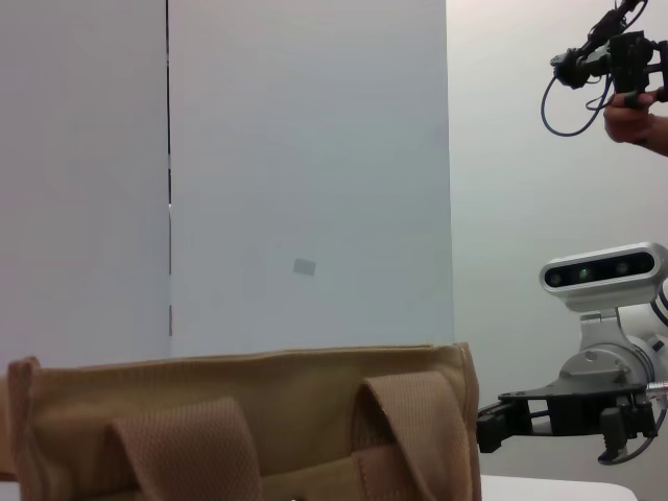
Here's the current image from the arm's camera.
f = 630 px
closest between the surface at (463, 28) and the surface at (303, 319): The surface at (303, 319).
camera range gap the surface at (464, 141) over the surface at (388, 173): 0.8m.
the surface at (521, 359) camera range: 1.7m.
